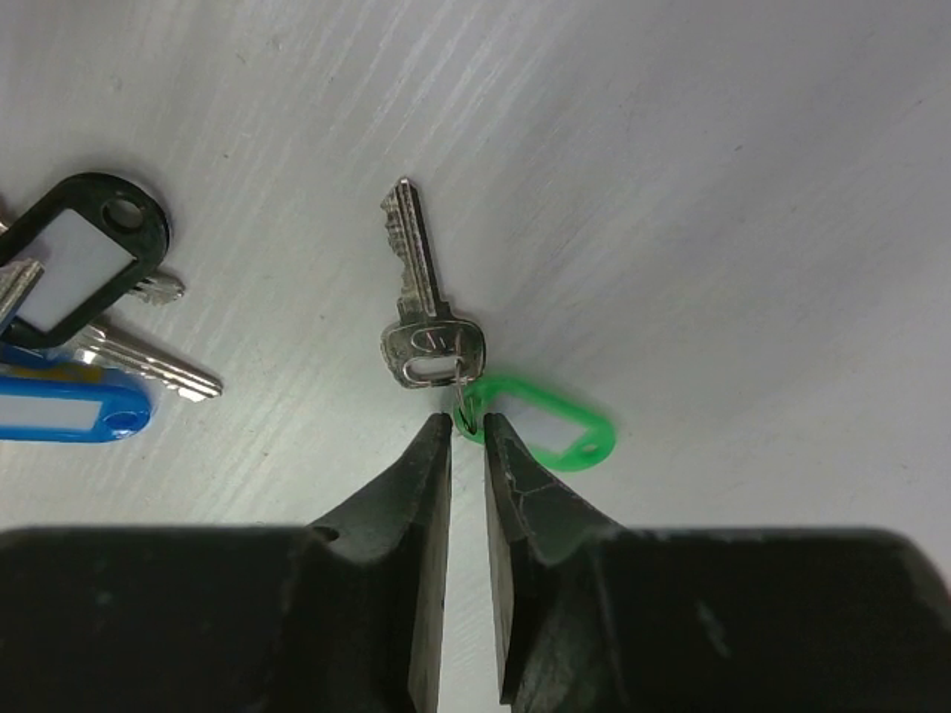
So how far away from us is the key at column 100, row 345 in this picture? No need to be exact. Spell it out. Five inches.
how much left or right till im lined up with the key at column 100, row 345
No need to be exact. Spell it out. Three inches left.
how far away is the green tag at column 589, row 449 from the camera in this shot
No need to be exact. Spell it out. Seven inches.
